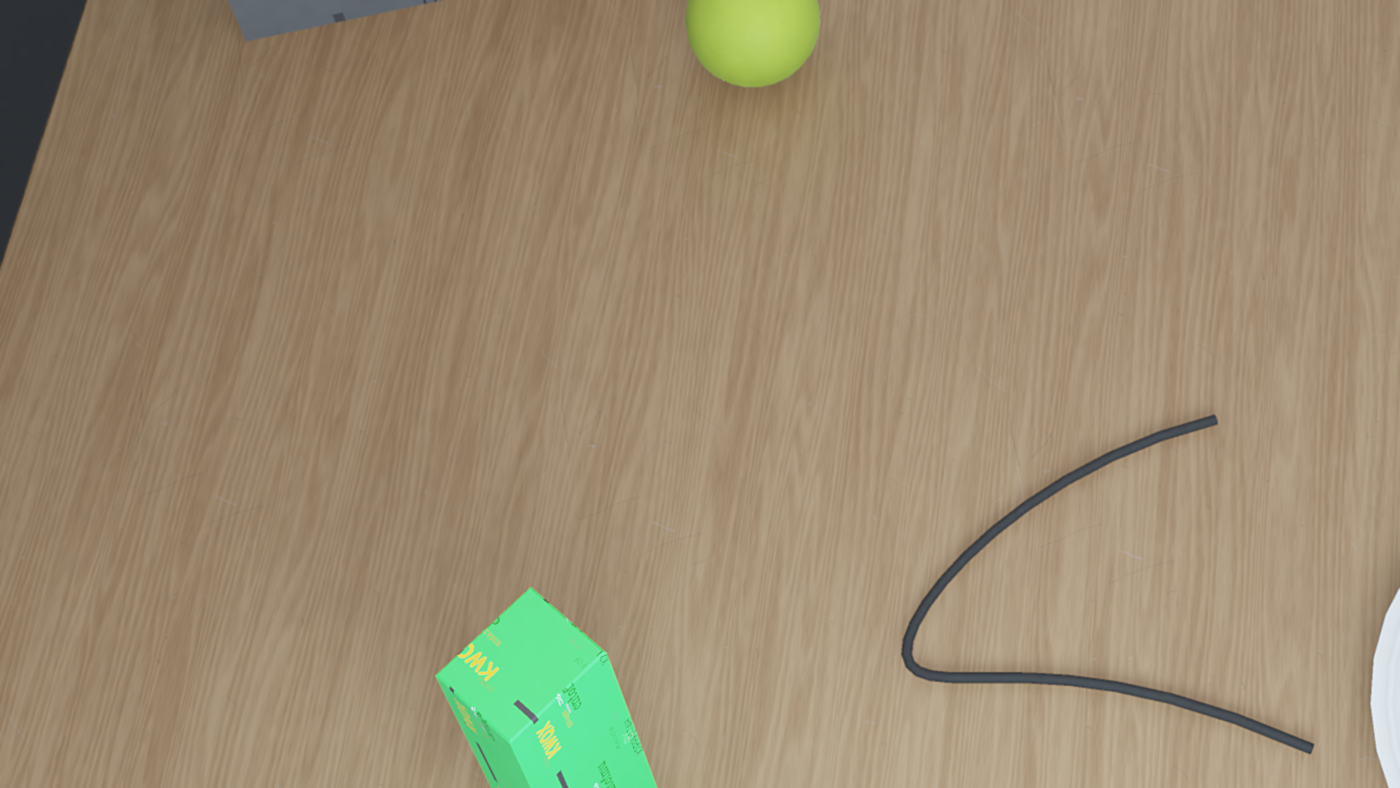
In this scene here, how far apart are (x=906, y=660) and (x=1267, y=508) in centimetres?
16.8

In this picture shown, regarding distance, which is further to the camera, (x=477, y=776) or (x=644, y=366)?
(x=644, y=366)

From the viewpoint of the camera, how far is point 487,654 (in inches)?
38.46

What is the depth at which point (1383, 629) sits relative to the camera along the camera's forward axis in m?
1.121

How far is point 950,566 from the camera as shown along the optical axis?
3.867 ft

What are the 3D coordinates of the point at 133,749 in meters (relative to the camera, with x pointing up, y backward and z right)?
(-0.153, -1.192, -0.243)

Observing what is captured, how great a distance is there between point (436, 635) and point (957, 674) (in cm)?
22.6

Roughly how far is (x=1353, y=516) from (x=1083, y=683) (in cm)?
13.8

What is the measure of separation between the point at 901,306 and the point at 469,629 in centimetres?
24.4

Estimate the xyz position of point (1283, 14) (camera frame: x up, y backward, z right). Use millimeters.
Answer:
(179, -1312, 276)

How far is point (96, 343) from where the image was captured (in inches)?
51.49

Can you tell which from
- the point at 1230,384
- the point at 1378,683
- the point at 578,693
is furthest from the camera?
the point at 1230,384

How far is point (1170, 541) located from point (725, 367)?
216 mm

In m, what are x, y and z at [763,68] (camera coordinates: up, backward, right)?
(0.152, -1.299, 0.030)

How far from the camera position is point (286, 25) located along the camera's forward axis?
1.387 meters

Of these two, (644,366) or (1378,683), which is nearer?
(1378,683)

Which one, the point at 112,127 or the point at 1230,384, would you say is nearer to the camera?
the point at 1230,384

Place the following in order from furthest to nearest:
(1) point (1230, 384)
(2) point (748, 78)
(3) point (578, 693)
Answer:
(2) point (748, 78) > (1) point (1230, 384) > (3) point (578, 693)

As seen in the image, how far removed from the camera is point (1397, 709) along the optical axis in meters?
1.104

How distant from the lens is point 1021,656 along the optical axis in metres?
1.156

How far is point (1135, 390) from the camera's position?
1.216m

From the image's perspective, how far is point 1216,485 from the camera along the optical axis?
3.891ft
